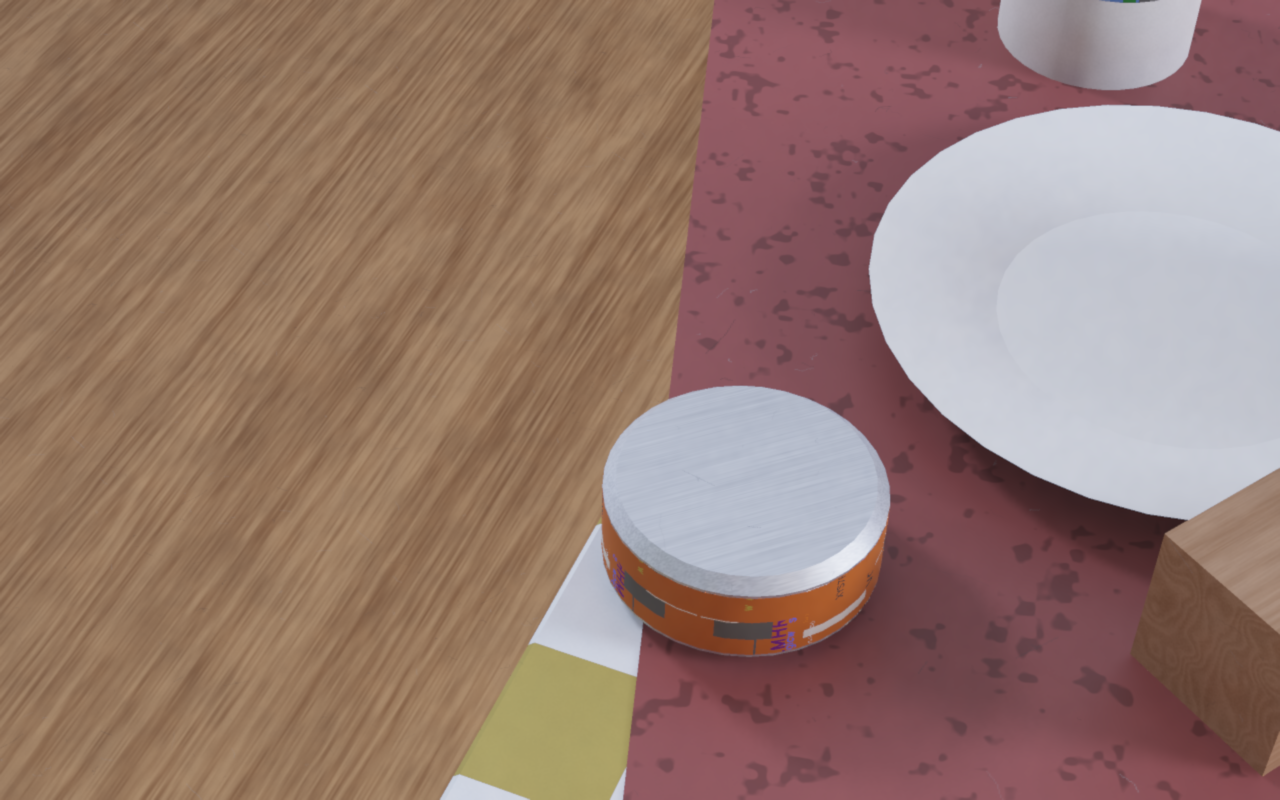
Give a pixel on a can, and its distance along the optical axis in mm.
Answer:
(743, 520), 628 mm

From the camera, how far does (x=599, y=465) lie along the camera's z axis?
6.121ft

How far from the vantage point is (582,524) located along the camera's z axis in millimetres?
1817

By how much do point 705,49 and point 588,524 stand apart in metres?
0.687

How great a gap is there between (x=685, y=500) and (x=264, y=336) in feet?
4.546

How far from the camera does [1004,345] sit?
0.729 m

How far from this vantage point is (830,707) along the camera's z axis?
625 mm

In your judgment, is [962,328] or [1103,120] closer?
[962,328]

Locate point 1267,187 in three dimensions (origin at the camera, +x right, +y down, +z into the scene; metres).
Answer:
(0.225, -0.076, 0.781)

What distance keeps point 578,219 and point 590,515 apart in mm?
385

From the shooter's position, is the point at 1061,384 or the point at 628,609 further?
the point at 1061,384

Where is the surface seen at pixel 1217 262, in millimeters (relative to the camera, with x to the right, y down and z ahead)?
(202, -48, 762)

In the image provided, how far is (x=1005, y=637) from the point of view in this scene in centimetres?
64.5

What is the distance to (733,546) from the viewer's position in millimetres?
621

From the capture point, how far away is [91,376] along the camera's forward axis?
1928 millimetres

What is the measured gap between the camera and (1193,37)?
0.866 meters

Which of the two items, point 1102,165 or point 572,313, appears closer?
point 1102,165

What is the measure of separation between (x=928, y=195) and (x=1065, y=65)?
11.0cm
